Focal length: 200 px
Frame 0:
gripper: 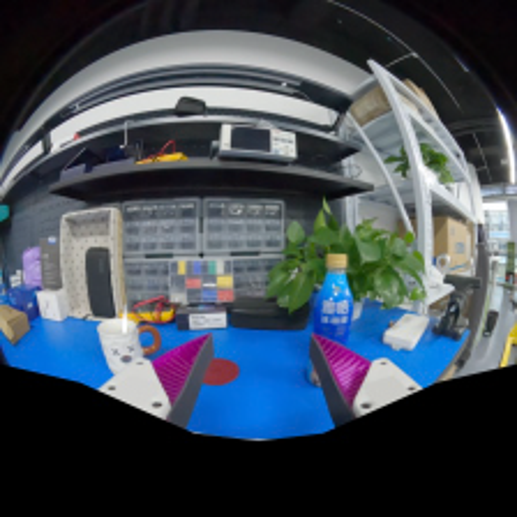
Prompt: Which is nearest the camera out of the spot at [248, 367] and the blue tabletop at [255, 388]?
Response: the blue tabletop at [255, 388]

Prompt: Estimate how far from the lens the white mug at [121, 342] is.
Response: 24.8 centimetres

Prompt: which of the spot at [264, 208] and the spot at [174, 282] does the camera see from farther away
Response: the spot at [264, 208]

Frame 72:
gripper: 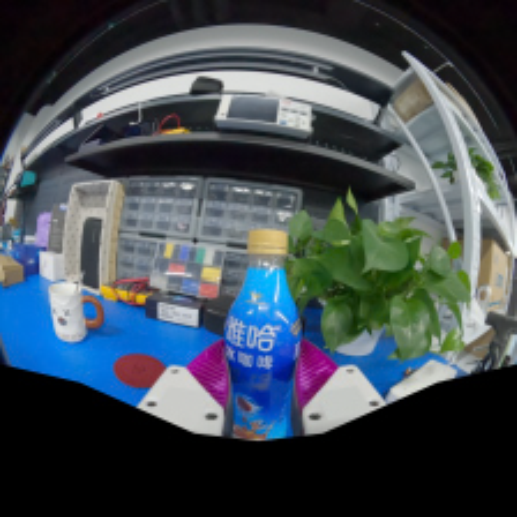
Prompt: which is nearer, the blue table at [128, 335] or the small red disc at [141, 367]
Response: the small red disc

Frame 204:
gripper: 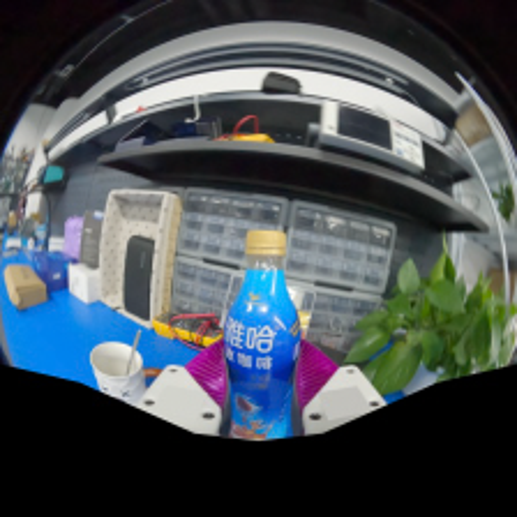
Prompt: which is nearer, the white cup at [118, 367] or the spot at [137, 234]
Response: the white cup at [118, 367]

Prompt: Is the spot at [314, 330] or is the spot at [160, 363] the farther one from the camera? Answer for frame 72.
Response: the spot at [314, 330]

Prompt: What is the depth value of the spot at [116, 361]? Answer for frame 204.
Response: 21.5 centimetres

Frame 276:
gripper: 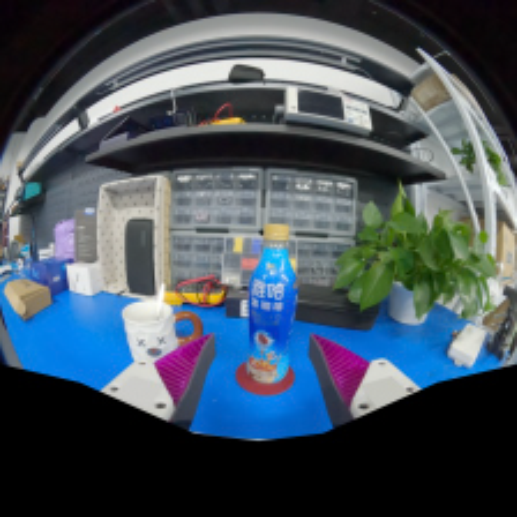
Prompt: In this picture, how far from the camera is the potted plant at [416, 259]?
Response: 34.7 centimetres

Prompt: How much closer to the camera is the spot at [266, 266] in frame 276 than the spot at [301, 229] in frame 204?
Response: 23.9 centimetres

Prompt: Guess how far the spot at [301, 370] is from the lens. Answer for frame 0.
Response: 33.3 centimetres

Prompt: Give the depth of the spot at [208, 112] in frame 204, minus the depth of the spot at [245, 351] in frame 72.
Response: 41.1 centimetres

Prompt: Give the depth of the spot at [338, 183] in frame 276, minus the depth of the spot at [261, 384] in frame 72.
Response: 43.5 centimetres

